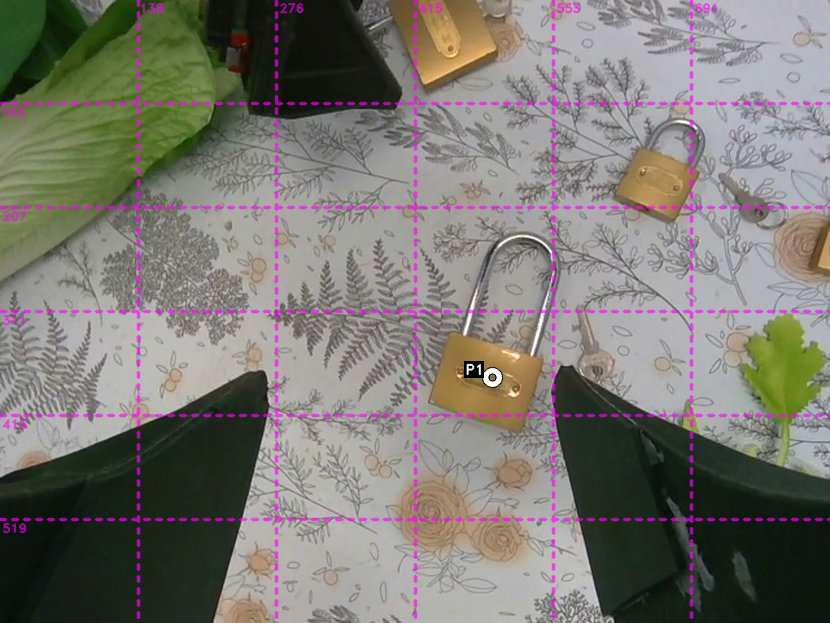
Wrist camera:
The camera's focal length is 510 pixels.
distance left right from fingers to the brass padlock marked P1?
Right: 1.8 in
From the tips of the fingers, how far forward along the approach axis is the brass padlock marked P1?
3.2 in
